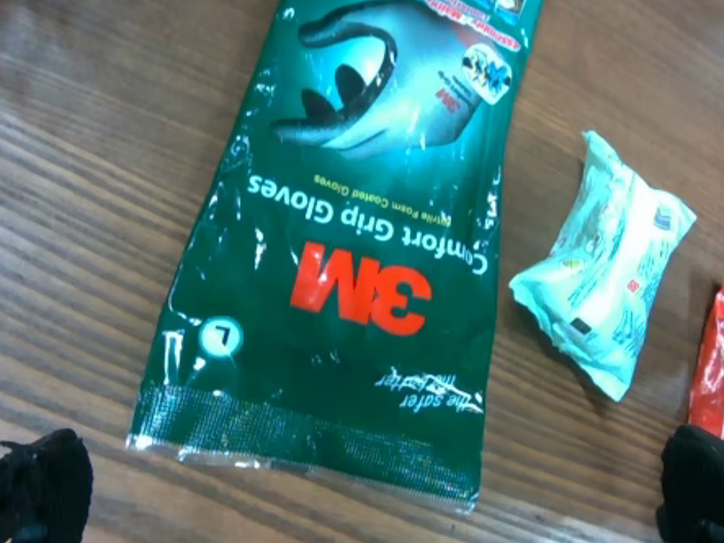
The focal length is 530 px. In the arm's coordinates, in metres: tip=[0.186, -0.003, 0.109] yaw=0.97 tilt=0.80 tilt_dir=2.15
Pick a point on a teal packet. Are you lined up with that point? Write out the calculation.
Teal packet: at (316, 375)
Going straight down, the gripper lands at: (269, 434)
Offset right in the image ≈ 0.017 m
Offset up in the image ≈ 0.023 m
Image right, in the arm's axes = (cos(yaw), sin(yaw)) = (cos(0.97), sin(0.97)) = (0.565, 0.825)
Image up, in the arm's axes = (-sin(yaw), cos(yaw)) = (-0.825, 0.565)
Move = offset right * image right + offset up * image up = 0.017 * (0.565, 0.825) + 0.023 * (-0.825, 0.565) = (-0.009, 0.027) m
Target = tip + move = (0.186, -0.003) + (-0.009, 0.027) = (0.177, 0.024) m
Distance to move = sqrt((-0.009)^2 + 0.027^2) = 0.028 m
Lined up (within 0.02 m)? 0.028 >= 0.02, so no
